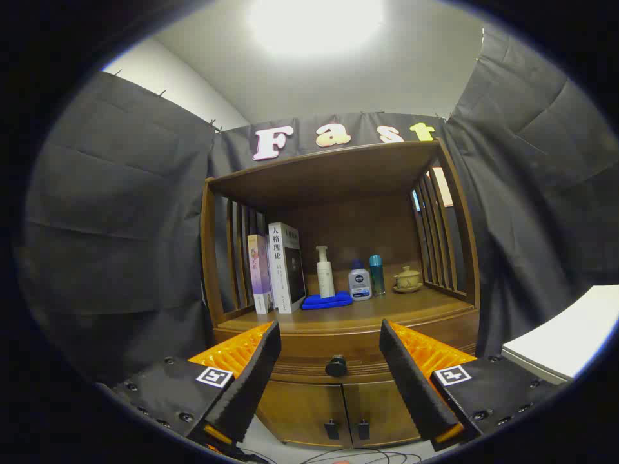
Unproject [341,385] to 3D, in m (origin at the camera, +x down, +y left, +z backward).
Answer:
(0.342, -0.051, -0.304)

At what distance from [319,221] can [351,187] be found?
191mm

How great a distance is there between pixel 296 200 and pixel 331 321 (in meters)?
0.428

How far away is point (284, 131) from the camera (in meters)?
1.220

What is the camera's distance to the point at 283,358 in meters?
0.352

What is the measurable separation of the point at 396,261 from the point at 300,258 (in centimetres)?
31.5

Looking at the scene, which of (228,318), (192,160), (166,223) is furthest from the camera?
(192,160)

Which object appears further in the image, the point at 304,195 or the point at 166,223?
the point at 166,223

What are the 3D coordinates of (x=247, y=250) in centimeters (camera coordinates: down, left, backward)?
(5.9, 18.1, -59.1)

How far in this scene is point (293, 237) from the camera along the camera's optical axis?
2.073 feet

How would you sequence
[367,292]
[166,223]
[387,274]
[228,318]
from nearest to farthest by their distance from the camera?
[228,318], [367,292], [387,274], [166,223]

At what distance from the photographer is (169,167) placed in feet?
2.885

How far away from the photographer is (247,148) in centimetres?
121.2

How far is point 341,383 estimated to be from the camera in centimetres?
30.4

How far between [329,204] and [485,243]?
85.6 cm

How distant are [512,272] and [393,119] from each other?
1.293m

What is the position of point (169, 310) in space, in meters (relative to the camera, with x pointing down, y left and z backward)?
(0.373, 0.618, -0.700)

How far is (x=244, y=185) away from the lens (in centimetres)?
51.1

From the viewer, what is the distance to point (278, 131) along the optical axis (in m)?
1.227

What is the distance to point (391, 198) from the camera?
68.3cm

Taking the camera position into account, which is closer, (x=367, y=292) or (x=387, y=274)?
(x=367, y=292)

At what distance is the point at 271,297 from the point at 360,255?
0.324m

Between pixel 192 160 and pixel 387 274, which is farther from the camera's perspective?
pixel 192 160
